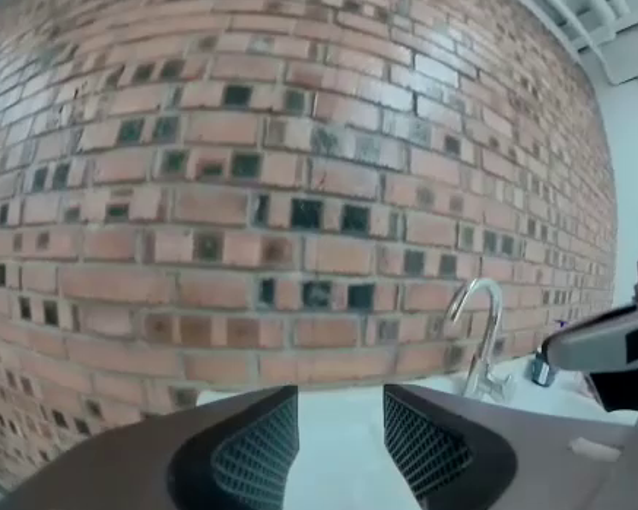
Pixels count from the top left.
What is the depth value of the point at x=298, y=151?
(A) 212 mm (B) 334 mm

(B)

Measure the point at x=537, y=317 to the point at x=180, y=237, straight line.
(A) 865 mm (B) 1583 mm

(A)

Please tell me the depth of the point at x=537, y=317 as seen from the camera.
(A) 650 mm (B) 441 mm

(B)

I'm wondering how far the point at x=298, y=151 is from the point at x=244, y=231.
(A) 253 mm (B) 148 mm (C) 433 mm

(B)

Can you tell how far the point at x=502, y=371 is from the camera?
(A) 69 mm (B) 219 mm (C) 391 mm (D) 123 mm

(C)

